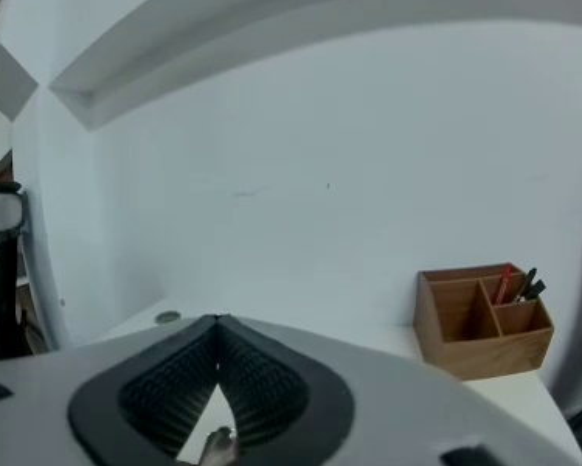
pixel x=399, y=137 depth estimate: 16.2 inches
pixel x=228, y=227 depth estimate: 20.7 inches
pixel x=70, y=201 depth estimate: 20.9 inches
